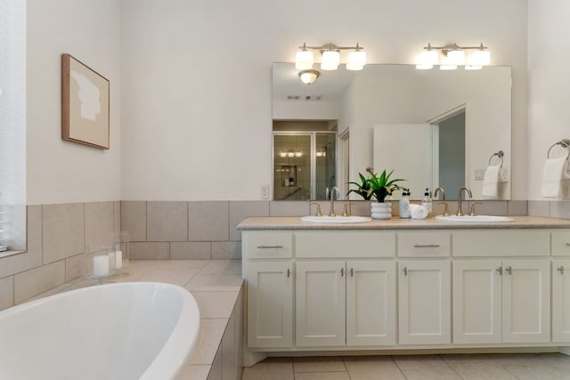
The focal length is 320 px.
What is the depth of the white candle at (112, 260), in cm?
188.4
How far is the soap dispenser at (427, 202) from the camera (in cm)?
240.6
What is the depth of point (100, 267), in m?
1.754
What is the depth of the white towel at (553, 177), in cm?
215.2
